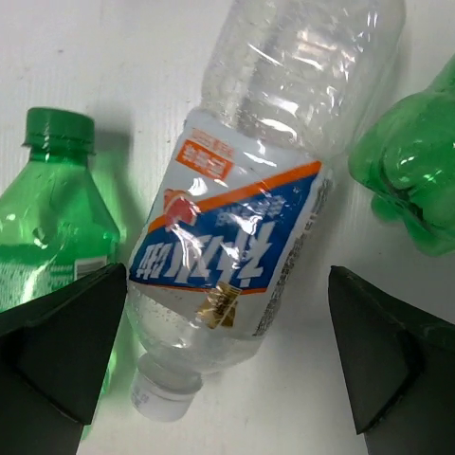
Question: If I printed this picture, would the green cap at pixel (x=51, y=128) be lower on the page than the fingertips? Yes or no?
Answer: No.

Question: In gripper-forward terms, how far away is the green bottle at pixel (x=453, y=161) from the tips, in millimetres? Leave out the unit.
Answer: 15

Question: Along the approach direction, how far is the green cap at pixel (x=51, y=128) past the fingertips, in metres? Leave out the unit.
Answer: 0.058

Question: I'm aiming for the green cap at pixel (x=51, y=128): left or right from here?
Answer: left

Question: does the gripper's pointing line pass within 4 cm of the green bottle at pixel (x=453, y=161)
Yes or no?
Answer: No.

